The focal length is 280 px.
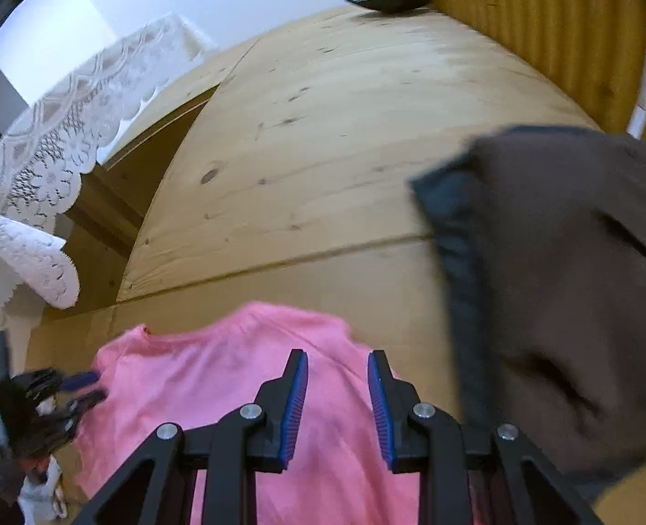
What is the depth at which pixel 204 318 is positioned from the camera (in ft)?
0.797

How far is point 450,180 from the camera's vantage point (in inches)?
7.23

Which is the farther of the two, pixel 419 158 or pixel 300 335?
pixel 419 158

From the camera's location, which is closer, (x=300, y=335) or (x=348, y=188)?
(x=300, y=335)

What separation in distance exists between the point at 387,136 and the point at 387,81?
15.2 cm

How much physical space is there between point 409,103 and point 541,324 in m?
0.306

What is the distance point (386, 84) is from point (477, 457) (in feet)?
1.410

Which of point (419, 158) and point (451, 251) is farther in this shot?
point (419, 158)

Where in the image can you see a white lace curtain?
[60,147]

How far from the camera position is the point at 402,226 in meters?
0.218

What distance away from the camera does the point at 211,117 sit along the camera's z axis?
1.696 ft

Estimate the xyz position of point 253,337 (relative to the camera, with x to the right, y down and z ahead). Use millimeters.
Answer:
(-51, 53, 196)

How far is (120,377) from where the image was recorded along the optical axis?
0.230 m

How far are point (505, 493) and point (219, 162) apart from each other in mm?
442

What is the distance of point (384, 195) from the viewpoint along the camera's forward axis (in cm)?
24.0

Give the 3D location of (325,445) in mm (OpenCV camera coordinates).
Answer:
(0, 99, 132)

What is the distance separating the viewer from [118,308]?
0.313 m

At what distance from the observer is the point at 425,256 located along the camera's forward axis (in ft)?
0.651
